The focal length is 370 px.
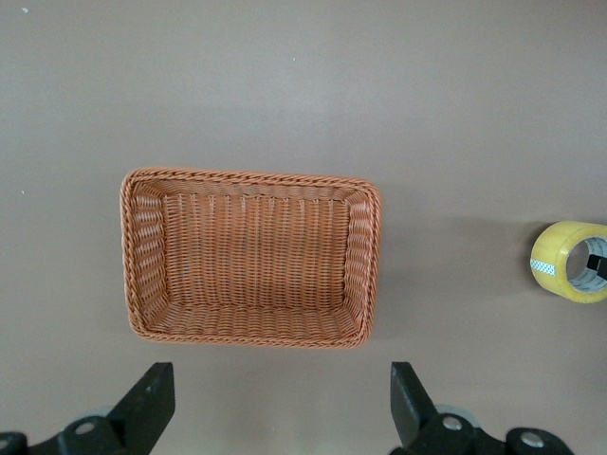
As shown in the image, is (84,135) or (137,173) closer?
(137,173)

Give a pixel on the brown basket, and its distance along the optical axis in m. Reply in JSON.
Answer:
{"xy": [249, 257], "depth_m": 0.546}

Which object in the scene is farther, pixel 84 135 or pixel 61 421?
pixel 61 421

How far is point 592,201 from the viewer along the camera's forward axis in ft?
1.80

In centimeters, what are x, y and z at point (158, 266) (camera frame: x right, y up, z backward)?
(-21.5, -5.1, -53.5)

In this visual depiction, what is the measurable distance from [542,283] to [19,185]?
2.530 feet

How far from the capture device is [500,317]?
22.70 inches

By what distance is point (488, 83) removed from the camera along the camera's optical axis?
20.11 inches

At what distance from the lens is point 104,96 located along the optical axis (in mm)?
500

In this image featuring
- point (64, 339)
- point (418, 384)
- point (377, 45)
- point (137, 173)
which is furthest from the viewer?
point (64, 339)

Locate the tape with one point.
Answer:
[572,262]

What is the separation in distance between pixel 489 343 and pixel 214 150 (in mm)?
519

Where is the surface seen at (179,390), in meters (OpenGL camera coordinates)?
(-0.200, -0.250, -0.576)

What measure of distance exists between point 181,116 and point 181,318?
0.948ft

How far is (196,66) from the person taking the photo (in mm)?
496

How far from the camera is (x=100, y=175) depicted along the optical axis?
0.52 metres

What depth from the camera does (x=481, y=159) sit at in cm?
53.1

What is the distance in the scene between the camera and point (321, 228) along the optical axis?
0.54 meters

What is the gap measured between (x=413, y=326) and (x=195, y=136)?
1.420 ft
